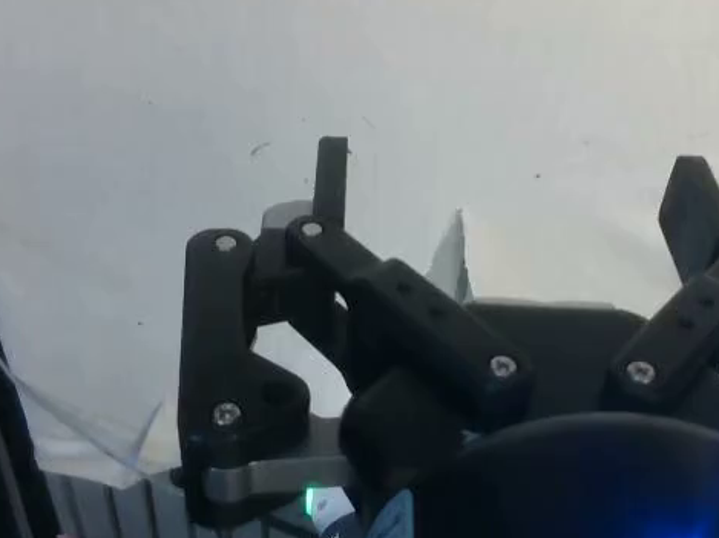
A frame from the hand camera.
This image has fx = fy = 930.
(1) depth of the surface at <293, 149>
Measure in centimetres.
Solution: Close to 65.4 centimetres.
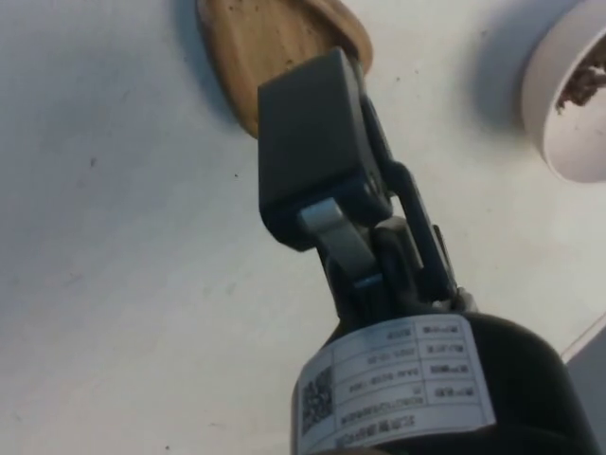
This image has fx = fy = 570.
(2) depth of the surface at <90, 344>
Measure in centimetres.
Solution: Close to 38.3 centimetres.
